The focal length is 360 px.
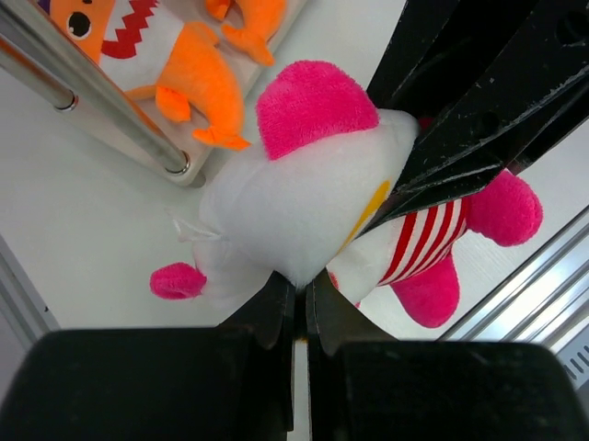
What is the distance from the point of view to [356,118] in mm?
111

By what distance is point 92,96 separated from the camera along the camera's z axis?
241mm

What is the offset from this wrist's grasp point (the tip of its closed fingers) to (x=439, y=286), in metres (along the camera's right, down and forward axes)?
(0.085, 0.021, 0.070)

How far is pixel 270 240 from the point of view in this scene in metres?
0.11

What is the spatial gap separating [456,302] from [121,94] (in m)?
0.28

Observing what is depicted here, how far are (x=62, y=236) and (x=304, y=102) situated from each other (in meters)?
0.46

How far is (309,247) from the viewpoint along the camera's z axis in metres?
0.11

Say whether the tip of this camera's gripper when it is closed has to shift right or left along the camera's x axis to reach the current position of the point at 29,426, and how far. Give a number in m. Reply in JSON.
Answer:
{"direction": "left", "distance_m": 0.023}

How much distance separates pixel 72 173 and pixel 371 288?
0.45m

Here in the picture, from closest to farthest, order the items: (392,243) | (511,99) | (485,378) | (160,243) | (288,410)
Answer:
(485,378) → (288,410) → (511,99) → (392,243) → (160,243)

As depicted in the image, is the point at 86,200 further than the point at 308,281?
Yes

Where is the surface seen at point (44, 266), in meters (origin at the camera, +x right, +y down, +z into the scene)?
(-0.318, 0.057, 0.444)

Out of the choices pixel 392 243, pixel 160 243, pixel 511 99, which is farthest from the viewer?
pixel 160 243

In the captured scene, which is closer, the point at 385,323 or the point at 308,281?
the point at 308,281

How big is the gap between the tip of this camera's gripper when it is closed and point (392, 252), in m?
0.05

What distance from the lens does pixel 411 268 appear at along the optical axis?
191mm

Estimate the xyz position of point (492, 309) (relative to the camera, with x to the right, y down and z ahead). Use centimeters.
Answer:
(22.2, 10.1, 41.0)

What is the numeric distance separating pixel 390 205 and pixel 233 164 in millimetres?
66

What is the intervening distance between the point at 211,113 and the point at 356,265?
27.1 cm

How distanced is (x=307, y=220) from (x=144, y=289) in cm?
38.7

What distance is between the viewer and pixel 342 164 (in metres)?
0.11

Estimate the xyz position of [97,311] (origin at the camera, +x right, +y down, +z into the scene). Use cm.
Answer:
(-24.4, 11.0, 43.0)

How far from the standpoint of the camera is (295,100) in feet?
0.34

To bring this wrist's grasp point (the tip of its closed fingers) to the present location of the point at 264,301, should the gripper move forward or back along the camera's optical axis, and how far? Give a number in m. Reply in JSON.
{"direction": "back", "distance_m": 0.053}

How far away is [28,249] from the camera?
0.45 m

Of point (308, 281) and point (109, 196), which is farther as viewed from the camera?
point (109, 196)

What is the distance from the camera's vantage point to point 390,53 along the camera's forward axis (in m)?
0.13
